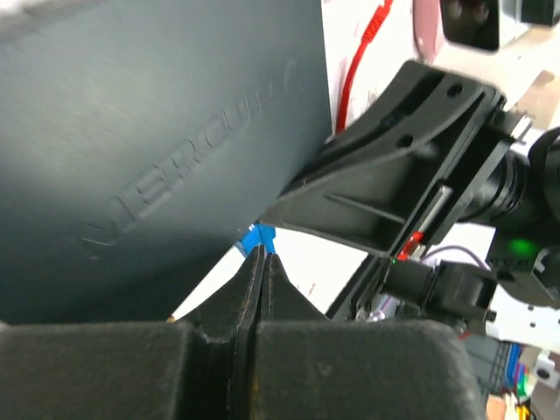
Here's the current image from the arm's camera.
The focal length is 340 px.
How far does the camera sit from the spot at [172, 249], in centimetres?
About 12.0 cm from the camera.

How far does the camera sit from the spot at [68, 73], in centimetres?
About 7.7 cm from the camera.

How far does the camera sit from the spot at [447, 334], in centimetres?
About 3.3 cm from the camera.

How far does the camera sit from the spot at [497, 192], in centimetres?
About 20.3 cm from the camera.

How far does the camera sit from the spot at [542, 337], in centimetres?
About 36.2 cm from the camera.

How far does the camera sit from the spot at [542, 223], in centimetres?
About 23.8 cm from the camera.

